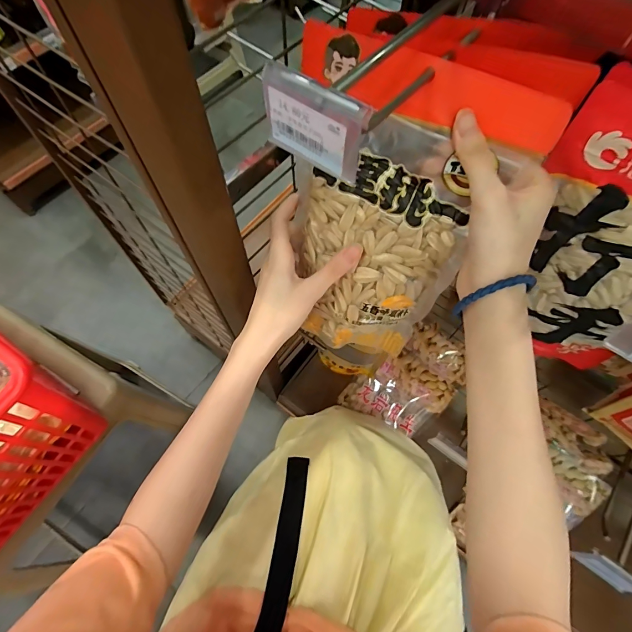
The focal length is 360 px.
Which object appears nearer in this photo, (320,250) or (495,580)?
(495,580)

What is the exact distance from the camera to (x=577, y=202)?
259mm

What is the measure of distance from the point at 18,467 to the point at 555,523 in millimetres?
451

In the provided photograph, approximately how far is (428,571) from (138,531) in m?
0.386

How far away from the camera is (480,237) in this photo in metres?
0.233

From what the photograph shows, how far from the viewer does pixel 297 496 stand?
1.647 ft

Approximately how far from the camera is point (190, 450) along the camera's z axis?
12.44 inches

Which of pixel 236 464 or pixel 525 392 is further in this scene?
pixel 236 464

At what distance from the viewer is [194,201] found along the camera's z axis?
0.870 feet

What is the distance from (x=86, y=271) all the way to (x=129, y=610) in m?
1.016

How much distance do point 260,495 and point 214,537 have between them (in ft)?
0.331

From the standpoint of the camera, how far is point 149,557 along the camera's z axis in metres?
0.297

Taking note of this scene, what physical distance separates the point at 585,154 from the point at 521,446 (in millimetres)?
196

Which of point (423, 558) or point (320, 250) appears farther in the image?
point (423, 558)

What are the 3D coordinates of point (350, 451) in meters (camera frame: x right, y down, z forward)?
(0.049, 0.194, 0.518)

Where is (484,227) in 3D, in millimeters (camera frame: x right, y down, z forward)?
(107, -57, 231)

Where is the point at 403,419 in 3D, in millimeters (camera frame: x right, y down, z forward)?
(163, 193, 677)

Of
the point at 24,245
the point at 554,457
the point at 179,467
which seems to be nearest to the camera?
the point at 179,467

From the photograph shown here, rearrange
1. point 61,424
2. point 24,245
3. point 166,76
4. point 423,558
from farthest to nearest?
1. point 24,245
2. point 423,558
3. point 61,424
4. point 166,76

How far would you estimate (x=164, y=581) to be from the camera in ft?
1.014

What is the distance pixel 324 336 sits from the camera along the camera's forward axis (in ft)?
1.199

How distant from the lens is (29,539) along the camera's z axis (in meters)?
0.728

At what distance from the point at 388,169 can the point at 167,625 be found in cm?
62.6
